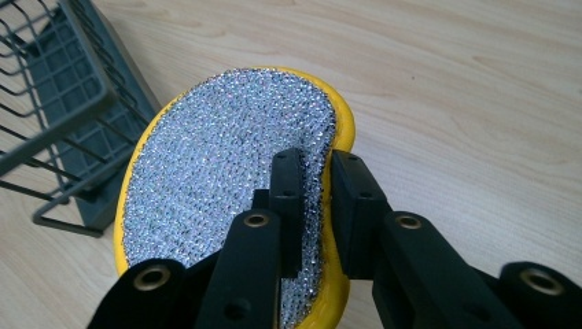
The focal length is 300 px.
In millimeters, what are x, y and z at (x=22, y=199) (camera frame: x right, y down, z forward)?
(-233, 30, 257)

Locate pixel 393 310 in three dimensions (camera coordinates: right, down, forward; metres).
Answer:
(0.024, 0.033, 0.067)

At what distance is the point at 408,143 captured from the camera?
0.22 m

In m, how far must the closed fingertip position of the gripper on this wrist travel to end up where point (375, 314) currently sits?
0.12

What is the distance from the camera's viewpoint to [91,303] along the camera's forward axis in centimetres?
21.3

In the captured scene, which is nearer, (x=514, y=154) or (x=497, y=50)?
(x=514, y=154)

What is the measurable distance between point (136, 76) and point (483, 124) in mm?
279

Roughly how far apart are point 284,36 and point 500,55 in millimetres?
184

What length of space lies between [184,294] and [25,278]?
0.840ft

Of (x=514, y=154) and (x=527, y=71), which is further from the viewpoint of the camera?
(x=527, y=71)

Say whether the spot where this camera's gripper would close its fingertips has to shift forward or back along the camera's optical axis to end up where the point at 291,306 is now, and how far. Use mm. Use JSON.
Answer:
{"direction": "back", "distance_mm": 27}

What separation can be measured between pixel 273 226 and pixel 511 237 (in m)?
0.19

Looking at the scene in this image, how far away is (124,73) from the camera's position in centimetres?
24.4

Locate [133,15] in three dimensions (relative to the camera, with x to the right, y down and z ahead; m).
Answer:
(-0.175, -0.168, 0.331)

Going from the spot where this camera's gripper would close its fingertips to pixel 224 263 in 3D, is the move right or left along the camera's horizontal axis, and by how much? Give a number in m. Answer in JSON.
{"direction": "left", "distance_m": 0.022}

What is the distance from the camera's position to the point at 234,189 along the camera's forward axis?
0.11 m

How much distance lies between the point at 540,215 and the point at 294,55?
0.726 feet

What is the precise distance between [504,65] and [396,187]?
0.14m

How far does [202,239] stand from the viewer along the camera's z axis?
102 mm

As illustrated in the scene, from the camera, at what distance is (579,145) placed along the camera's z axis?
7.97 inches

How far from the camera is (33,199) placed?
0.26 metres

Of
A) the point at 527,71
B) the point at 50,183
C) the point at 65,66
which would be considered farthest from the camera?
the point at 65,66

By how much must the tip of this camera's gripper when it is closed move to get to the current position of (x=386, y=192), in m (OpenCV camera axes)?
(0.059, 0.011, 0.098)

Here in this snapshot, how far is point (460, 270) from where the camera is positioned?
56 mm

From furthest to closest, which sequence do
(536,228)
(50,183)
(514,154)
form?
(50,183), (514,154), (536,228)

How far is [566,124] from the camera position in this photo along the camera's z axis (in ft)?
0.69

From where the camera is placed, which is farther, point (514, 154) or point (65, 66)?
point (65, 66)
